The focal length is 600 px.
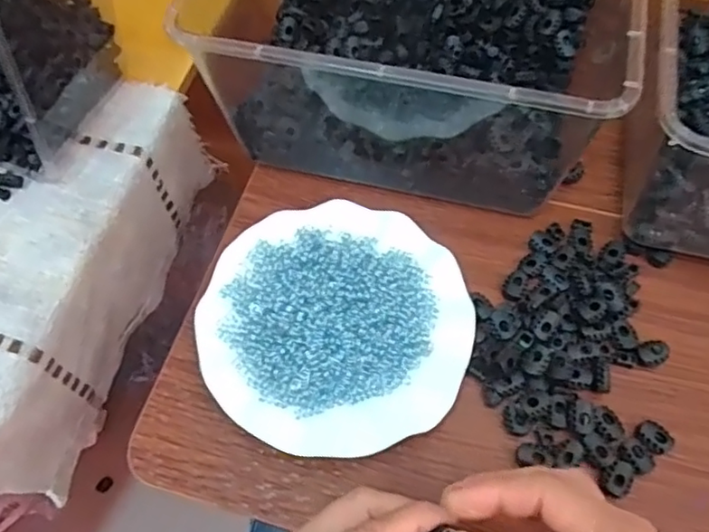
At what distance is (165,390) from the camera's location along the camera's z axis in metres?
0.415

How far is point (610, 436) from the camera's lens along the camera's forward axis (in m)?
0.382

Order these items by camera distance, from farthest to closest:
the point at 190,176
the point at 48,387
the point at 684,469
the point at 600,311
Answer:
the point at 190,176
the point at 48,387
the point at 600,311
the point at 684,469

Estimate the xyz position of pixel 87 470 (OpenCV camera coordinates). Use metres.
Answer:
(-0.388, 0.296, 0.865)

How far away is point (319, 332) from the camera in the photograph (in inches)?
15.79

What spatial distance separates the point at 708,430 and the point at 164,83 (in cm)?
54.5

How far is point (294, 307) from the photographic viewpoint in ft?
1.348

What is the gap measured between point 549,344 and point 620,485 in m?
0.096

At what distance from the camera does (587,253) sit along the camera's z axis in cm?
44.8

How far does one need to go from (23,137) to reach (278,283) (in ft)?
0.909

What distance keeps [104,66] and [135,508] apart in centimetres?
57.4

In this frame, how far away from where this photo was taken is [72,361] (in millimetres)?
504

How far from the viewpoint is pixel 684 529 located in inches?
14.01

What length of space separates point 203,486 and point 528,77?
39.9 centimetres

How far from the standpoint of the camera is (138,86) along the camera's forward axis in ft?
1.921

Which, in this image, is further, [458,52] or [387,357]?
[458,52]

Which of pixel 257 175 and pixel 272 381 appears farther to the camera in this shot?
pixel 257 175

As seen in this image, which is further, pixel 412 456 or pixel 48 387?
pixel 48 387

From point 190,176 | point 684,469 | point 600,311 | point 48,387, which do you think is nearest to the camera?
point 684,469

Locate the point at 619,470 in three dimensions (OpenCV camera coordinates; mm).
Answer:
(165, 127, 372)

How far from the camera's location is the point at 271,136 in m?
0.462

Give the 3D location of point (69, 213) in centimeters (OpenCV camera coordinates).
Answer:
(-24.5, -4.6, 51.2)

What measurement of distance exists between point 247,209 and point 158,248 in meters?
0.164
